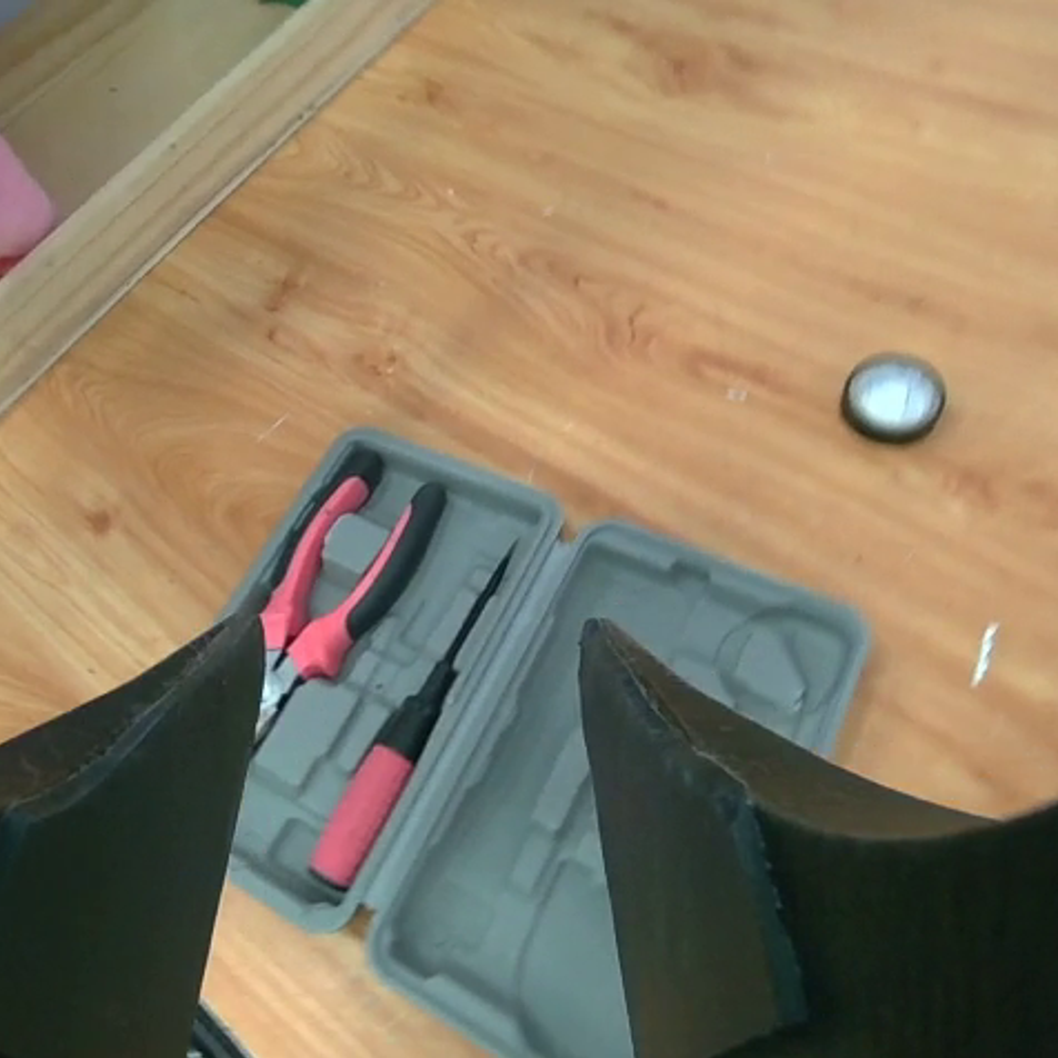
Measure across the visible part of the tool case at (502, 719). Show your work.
Real size ≈ 18.8 cm
Endpoints: (371, 925), (627, 524)
Size in pixels = √((627 - 371)² + (925 - 524)²) = 476 px
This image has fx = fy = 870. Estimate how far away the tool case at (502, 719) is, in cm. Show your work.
Distance from the camera = focal length × real size / size in pixels = 870 × 18.8 / 476 = 34.4 cm
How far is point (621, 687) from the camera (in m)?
0.116
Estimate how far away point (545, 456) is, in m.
0.422
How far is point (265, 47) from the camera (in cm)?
53.8
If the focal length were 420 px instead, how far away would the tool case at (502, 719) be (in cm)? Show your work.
Distance from the camera = focal length × real size / size in pixels = 420 × 18.8 / 476 = 16.6 cm
